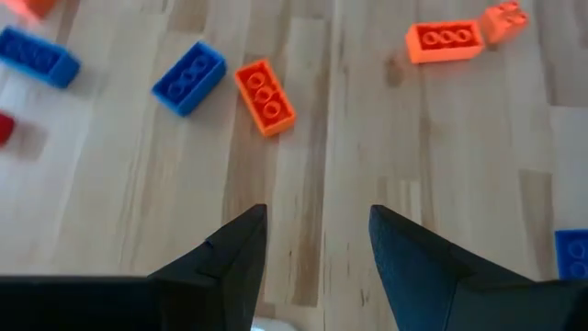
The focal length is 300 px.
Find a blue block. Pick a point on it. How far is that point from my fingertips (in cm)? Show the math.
Where the fingertips would meet: at (323, 220), depth ≈ 11.0 cm
Blue block: at (190, 79), depth ≈ 27.1 cm
Ahead = object depth - fingertip depth = 27.1 - 11.0 = 16.1 cm
Right of the fingertips ≈ -10.6 cm
Down from the fingertips ≈ -10.0 cm
Distance = sqrt(ahead^2 + right^2 + down^2) = sqrt(16.1^2 + (-10.6)^2 + (-10.0)^2) = 21.7 cm
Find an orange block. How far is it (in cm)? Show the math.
Pixel: (272, 111)
Edges: (249, 64), (282, 131)
Span in pixels = sqrt((282 - 249)^2 + (131 - 64)^2) = 75 px
Real span ≈ 6.8 cm
Depth = focal length * real span / span in pixels = 300 * 6.8 / 75 = 27.2 cm
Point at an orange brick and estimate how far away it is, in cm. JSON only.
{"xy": [505, 18], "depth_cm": 29.6}
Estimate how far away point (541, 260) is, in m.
0.257
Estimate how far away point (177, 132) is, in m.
0.276
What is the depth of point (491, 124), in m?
0.289
